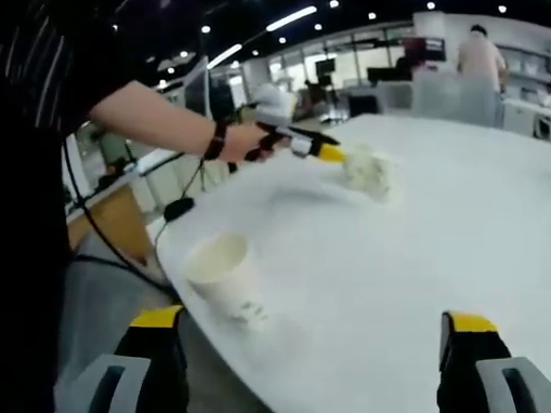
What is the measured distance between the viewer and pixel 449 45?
2.591m

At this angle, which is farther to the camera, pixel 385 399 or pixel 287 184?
pixel 287 184

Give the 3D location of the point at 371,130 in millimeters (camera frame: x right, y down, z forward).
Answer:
(388, -320, 852)

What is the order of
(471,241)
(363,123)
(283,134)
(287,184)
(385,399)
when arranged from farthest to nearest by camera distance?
(363,123) > (287,184) > (283,134) > (471,241) > (385,399)

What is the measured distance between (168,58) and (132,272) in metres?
5.680

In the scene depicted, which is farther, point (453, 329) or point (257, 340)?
point (257, 340)

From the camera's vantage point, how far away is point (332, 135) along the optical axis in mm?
882

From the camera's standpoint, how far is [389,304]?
0.706ft

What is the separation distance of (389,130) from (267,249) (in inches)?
29.09

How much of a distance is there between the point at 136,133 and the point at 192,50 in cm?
540.9

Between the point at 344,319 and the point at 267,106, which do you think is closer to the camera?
the point at 344,319

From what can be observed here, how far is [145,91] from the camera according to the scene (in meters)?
0.293

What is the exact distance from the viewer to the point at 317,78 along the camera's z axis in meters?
4.228

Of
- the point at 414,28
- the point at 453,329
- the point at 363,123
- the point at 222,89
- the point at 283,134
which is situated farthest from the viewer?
the point at 222,89

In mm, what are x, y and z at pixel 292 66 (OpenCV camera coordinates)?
(313, -3544, 5036)

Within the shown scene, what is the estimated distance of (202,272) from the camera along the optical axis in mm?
226

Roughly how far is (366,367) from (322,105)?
539.1 centimetres

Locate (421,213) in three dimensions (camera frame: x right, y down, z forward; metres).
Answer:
(0.243, 0.011, 0.329)

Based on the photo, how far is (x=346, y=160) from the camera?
42.9cm

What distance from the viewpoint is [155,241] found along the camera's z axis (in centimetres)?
49.4

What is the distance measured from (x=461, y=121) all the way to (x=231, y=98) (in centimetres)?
556.9

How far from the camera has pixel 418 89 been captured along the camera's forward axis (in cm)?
88.1

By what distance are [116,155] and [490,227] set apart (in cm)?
596.4
